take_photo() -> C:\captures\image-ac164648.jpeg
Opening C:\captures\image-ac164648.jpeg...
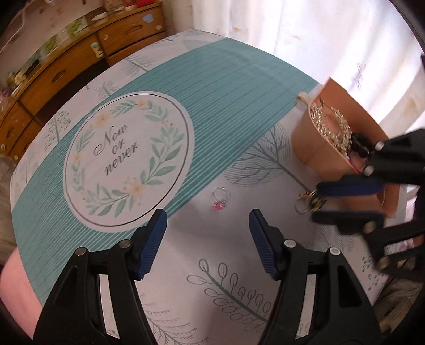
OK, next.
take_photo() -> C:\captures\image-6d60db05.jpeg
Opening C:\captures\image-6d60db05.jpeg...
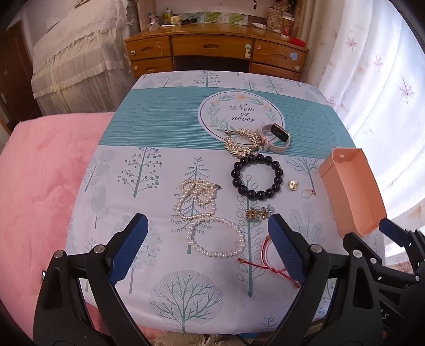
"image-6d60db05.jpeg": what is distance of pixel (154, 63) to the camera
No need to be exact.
Roughly 92 centimetres.
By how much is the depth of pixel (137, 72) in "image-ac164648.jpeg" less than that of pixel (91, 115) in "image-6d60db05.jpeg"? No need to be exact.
33 centimetres.
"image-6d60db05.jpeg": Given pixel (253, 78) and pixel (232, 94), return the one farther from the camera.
Pixel (253, 78).
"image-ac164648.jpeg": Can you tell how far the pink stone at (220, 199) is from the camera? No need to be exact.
Roughly 15 centimetres.
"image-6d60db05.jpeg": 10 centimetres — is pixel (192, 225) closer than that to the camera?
No.
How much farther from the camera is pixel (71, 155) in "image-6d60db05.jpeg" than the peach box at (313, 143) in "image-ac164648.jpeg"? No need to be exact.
33 centimetres.
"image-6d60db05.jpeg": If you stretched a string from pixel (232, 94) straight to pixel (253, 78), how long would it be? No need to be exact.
Roughly 15 centimetres.
